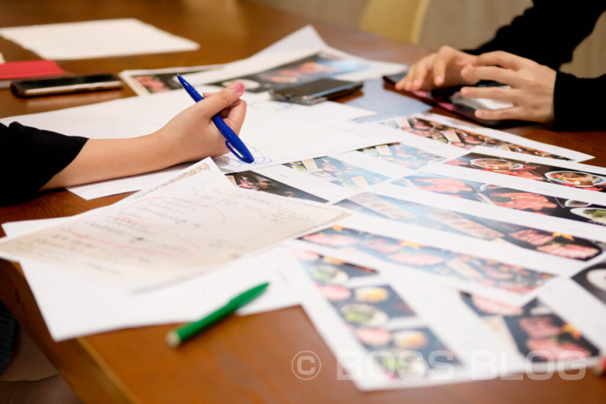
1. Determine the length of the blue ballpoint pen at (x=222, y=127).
14.4 centimeters
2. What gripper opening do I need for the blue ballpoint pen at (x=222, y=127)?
1.2 centimeters
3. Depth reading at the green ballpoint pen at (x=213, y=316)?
69.5 centimeters
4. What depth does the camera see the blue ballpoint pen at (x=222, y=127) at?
99.1 centimeters
